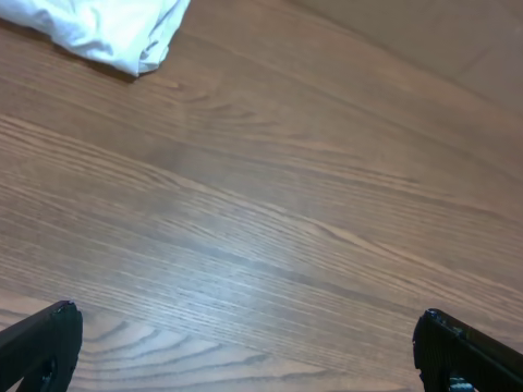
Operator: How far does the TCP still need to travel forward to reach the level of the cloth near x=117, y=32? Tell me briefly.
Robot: Around 35.5 centimeters to go.
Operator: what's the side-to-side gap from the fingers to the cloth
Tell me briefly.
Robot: That's 14.7 centimeters to the left.
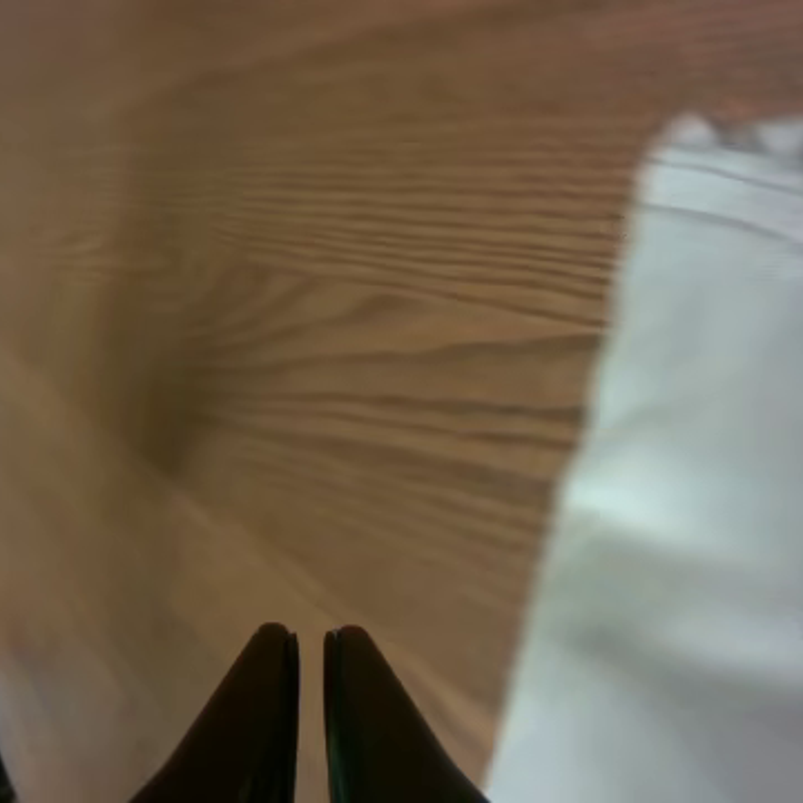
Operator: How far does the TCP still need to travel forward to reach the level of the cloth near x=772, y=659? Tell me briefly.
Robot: Around 4.5 centimeters to go.
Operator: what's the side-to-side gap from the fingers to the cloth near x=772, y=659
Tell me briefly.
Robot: That's 9.9 centimeters to the right.
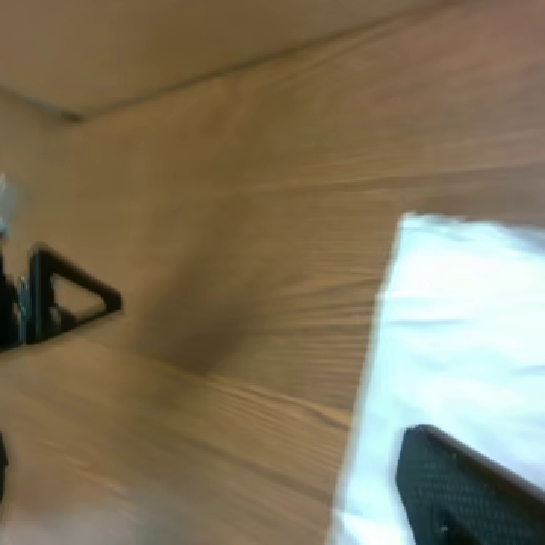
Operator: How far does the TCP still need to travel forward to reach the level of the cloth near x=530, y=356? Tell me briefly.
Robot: Around 19.2 centimeters to go.
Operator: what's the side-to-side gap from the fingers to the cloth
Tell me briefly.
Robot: That's 21.1 centimeters to the right.
